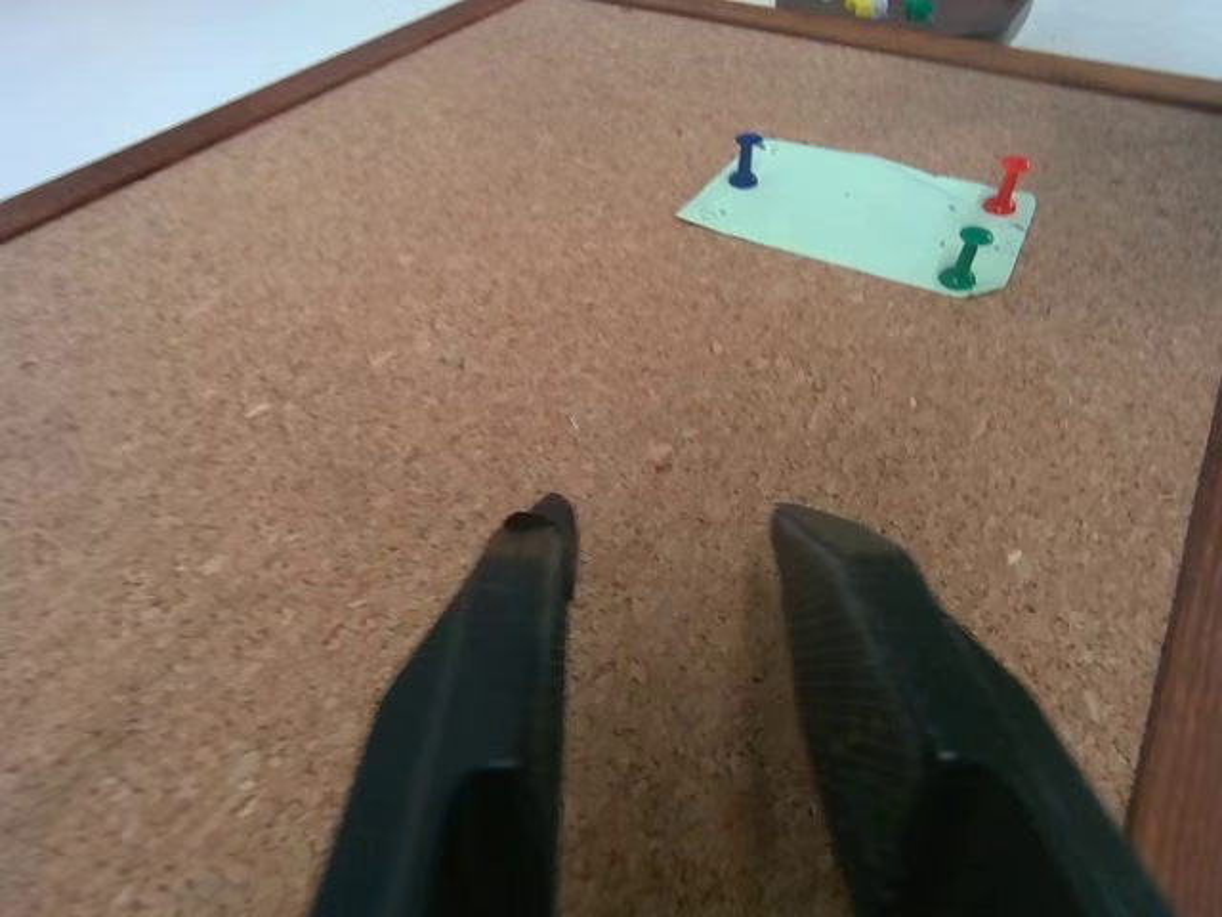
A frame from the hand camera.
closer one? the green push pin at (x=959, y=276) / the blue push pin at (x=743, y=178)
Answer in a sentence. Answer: In the comparison between the green push pin at (x=959, y=276) and the blue push pin at (x=743, y=178), the closer to the camera is the green push pin.
